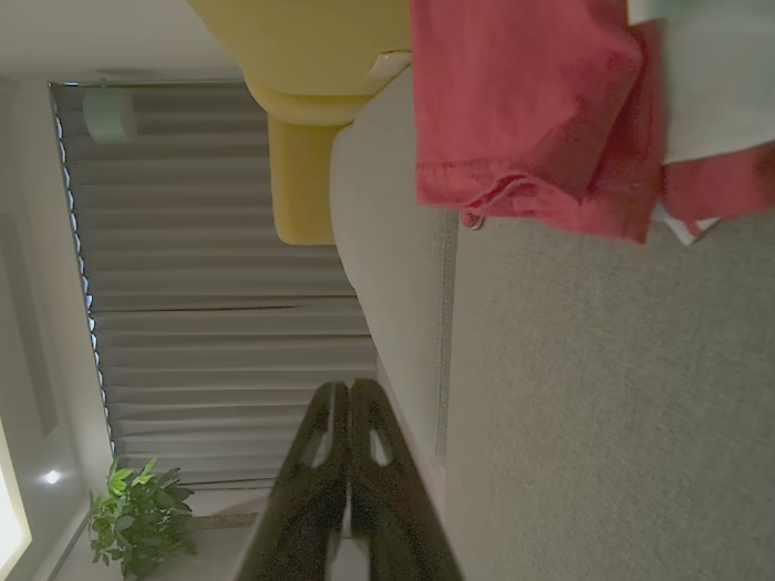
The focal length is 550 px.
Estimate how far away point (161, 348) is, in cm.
406.3
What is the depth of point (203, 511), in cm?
406.8
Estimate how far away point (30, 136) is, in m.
3.514
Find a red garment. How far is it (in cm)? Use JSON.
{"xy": [537, 73], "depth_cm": 15.7}
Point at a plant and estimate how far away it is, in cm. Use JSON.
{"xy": [138, 510], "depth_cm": 353.5}
